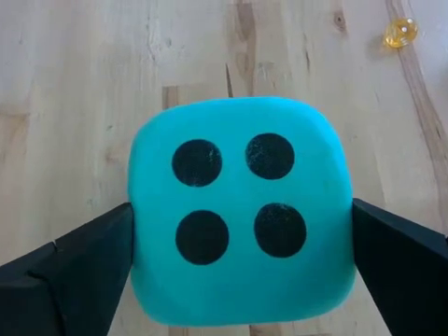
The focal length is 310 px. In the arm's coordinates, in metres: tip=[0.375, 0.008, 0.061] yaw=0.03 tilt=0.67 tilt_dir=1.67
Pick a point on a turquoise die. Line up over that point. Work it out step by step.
Turquoise die: at (242, 210)
Spot straight below the gripper: (248, 218)
Gap right in the picture ≈ -0.002 m
Gap up in the picture ≈ 0.001 m
Picture right, in the arm's axes = (cos(yaw), sin(yaw)) = (cos(0.03), sin(0.03)) = (1.000, 0.030)
Picture up, in the arm's axes = (-sin(yaw), cos(yaw)) = (-0.030, 1.000)
Move = gap right × picture right + gap up × picture up = -0.002 × (1.000, 0.030) + 0.001 × (-0.030, 1.000) = (-0.002, 0.001) m
Target = tip + move = (0.375, 0.008) + (-0.002, 0.001) = (0.373, 0.009) m
Distance to move = √((-0.002)² + 0.001²) = 0.002 m
Lined up already (within 0.02 m)? 0.002 < 0.02, so yes
